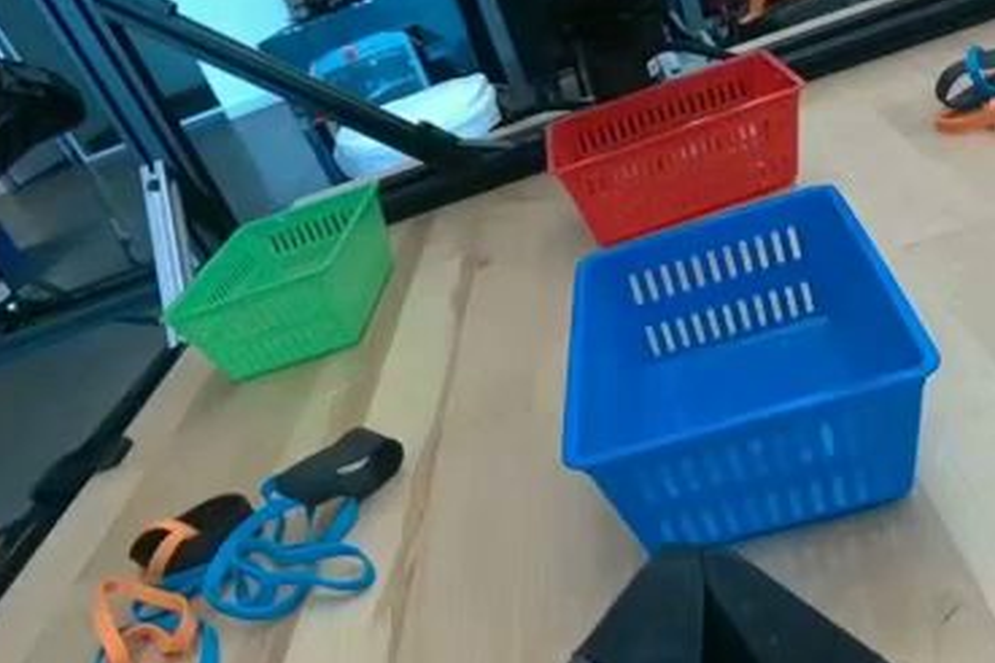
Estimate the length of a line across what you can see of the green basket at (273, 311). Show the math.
Real size ≈ 14.7 cm
Edge pixels: (172, 326), (390, 253)
Size in the image = √((390 − 172)² + (326 − 253)²) = 230 px
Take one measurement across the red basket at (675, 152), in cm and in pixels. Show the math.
Real size ≈ 13.8 cm
Edge pixels: (565, 187), (798, 109)
Size in the image = √((798 − 565)² + (187 − 109)²) = 246 px
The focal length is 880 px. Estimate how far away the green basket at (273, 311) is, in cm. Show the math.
Distance from the camera = focal length × real size / size in the image = 880 × 14.7 / 230 = 56.2 cm
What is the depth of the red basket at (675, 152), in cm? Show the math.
Distance from the camera = focal length × real size / size in the image = 880 × 13.8 / 246 = 49.4 cm
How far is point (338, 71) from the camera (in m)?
2.566
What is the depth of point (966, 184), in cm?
45.2
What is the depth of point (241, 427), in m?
0.497
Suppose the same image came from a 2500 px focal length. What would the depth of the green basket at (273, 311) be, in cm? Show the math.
Distance from the camera = focal length × real size / size in the image = 2500 × 14.7 / 230 = 159.8 cm
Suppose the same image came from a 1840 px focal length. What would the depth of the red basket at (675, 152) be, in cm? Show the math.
Distance from the camera = focal length × real size / size in the image = 1840 × 13.8 / 246 = 103.2 cm
